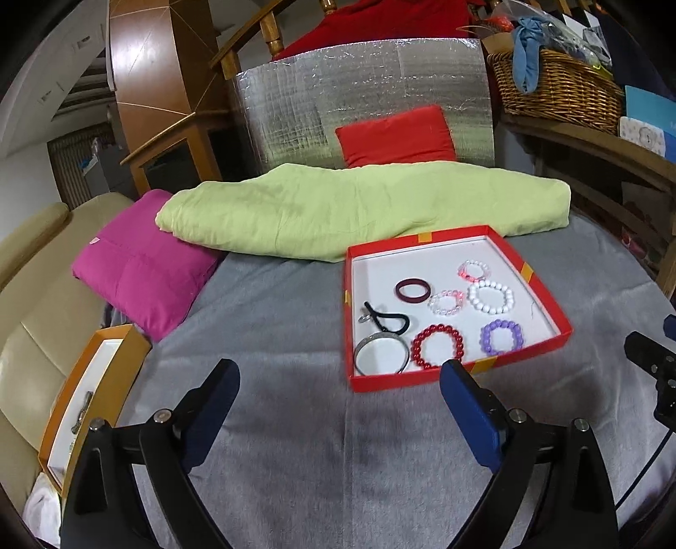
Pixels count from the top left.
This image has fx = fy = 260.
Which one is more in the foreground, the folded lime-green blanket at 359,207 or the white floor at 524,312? The white floor
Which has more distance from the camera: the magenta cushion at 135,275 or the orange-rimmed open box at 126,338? The magenta cushion
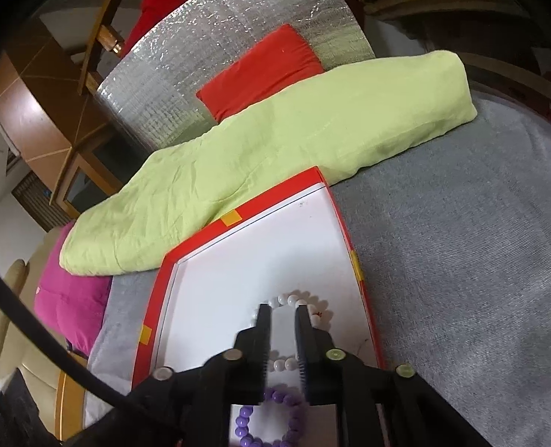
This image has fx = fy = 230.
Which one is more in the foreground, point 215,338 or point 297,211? Point 215,338
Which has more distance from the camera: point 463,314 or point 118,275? Point 118,275
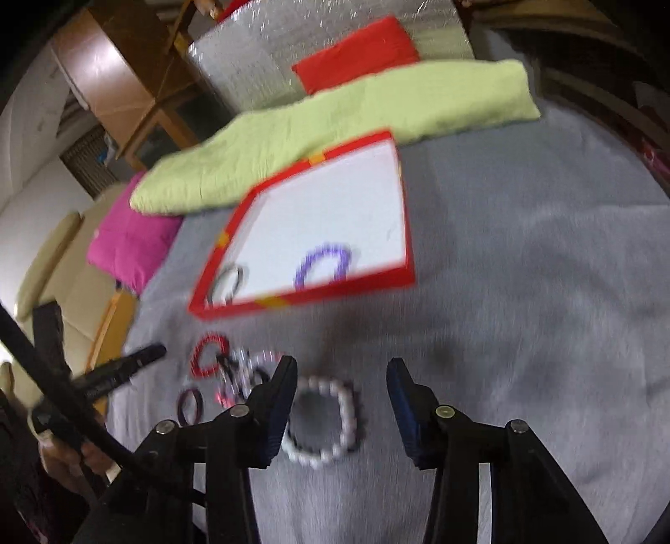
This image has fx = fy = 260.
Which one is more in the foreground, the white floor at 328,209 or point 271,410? Point 271,410
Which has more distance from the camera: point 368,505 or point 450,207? Point 450,207
